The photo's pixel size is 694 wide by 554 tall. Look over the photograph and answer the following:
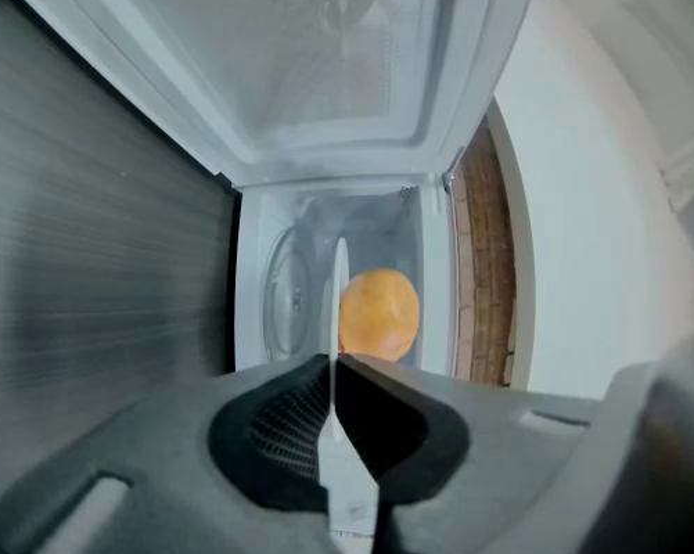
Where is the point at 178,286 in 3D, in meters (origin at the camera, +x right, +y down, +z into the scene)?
(-0.161, 0.012, 0.165)

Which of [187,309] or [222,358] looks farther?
[222,358]

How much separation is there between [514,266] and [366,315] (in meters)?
0.772

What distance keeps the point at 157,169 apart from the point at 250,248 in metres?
0.128

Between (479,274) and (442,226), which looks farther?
(479,274)

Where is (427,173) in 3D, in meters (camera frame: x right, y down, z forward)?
(0.081, -0.100, 0.185)

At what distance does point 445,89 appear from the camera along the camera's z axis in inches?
3.55

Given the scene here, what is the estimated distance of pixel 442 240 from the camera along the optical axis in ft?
0.652

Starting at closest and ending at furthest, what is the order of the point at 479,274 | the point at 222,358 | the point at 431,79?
1. the point at 431,79
2. the point at 222,358
3. the point at 479,274

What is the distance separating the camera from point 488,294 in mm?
655

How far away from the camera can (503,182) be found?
0.644 metres

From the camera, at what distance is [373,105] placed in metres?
0.116

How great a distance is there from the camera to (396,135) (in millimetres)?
141

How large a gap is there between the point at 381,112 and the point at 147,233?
21.0cm

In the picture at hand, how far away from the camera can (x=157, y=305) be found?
0.465 ft

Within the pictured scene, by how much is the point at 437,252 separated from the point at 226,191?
0.842 ft

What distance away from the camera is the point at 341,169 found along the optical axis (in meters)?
0.193

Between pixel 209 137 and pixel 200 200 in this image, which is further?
pixel 200 200

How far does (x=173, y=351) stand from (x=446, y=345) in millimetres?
264

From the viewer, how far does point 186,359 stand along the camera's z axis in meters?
0.172

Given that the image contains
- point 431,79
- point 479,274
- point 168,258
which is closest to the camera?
point 431,79

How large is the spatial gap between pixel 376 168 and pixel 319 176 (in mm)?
61

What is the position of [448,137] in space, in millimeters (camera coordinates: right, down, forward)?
(81, -106, 134)
